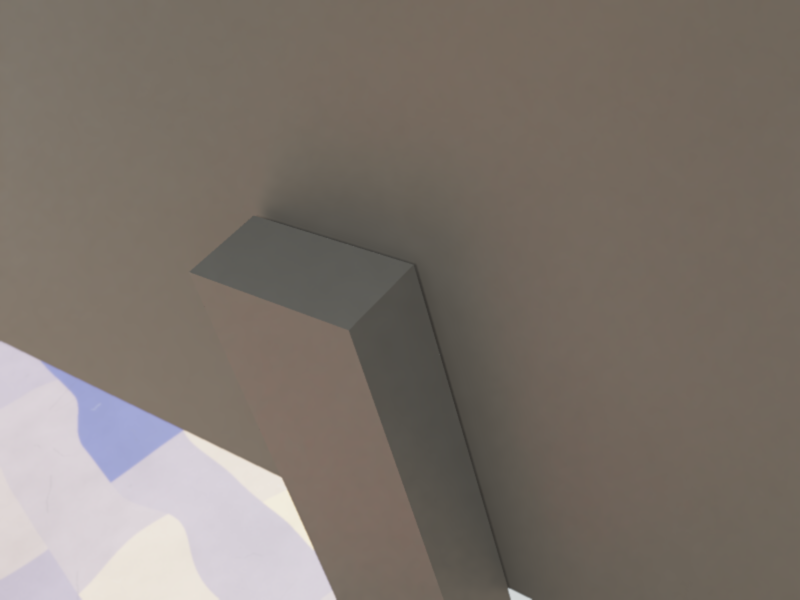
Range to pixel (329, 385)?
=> 294 millimetres
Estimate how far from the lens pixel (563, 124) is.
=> 224 millimetres
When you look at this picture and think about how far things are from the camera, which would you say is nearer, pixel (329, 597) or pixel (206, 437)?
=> pixel (206, 437)
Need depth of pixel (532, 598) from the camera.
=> 362 millimetres
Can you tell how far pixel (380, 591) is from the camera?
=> 361 millimetres
